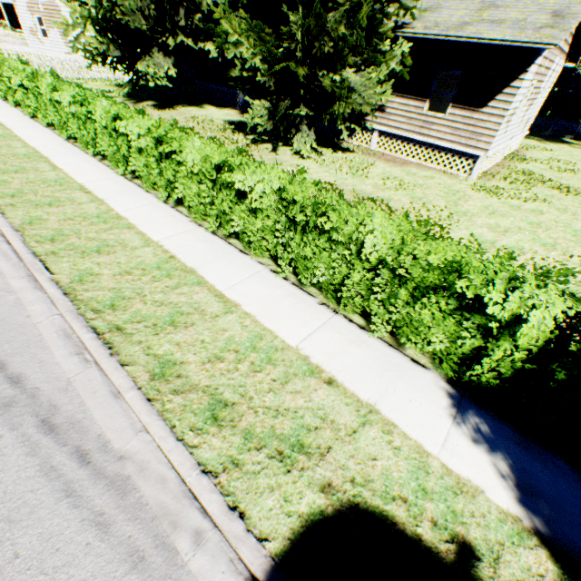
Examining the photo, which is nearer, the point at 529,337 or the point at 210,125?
the point at 529,337

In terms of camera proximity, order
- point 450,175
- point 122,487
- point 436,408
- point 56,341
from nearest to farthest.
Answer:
point 122,487
point 436,408
point 56,341
point 450,175

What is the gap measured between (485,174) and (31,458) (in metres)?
17.1

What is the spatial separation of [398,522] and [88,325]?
4.71 meters

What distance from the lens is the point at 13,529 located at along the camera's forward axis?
8.68 ft

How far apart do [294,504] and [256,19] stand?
1693 cm

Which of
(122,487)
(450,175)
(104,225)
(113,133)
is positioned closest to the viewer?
(122,487)

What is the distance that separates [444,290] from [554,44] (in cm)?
999

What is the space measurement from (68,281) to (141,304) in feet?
4.78

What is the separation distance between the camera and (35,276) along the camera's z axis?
17.1 feet

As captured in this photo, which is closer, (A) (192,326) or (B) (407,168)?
(A) (192,326)

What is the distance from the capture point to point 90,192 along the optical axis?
7742 millimetres

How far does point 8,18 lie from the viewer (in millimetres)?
52219

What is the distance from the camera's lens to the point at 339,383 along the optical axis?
4039mm

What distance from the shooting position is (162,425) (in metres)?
3.37

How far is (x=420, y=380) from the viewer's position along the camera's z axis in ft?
13.8

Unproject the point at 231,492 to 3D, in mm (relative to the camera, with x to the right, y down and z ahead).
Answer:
(-602, 2044, 2939)

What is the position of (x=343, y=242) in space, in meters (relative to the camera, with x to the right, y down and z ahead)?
(0.83, -0.74, 4.54)

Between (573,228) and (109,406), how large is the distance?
13.4 meters

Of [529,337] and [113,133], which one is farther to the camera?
[113,133]

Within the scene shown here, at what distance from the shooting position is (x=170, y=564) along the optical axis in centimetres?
258

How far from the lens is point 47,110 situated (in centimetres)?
1139

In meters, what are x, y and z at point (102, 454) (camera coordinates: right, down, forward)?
(-2.07, 1.80, 3.19)
